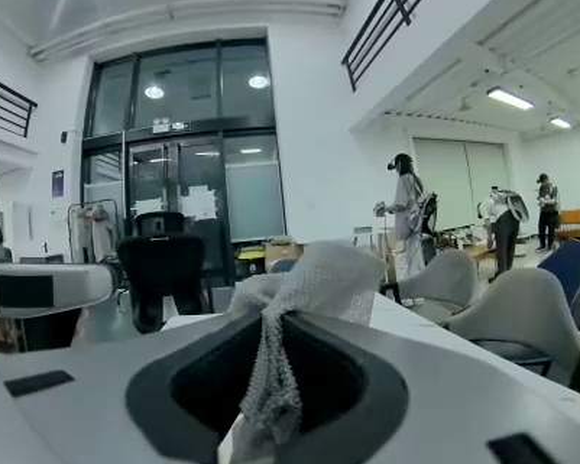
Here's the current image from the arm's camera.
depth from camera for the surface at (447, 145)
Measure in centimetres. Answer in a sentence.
The estimated depth of the surface at (447, 145) from the camera is 351.7 cm.
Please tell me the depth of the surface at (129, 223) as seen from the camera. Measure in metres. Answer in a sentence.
In camera coordinates, the surface at (129, 223) has a depth of 2.910 m.
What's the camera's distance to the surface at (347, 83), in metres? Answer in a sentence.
Relative to the camera, the surface at (347, 83) sits at a depth of 3.074 m.
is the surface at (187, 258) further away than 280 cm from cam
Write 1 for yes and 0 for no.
0
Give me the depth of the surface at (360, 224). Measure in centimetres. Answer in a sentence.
The camera sees the surface at (360, 224) at a depth of 324.6 cm.
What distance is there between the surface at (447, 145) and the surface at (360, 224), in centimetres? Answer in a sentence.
The real-world distance between the surface at (447, 145) and the surface at (360, 224) is approximately 250.6 cm.
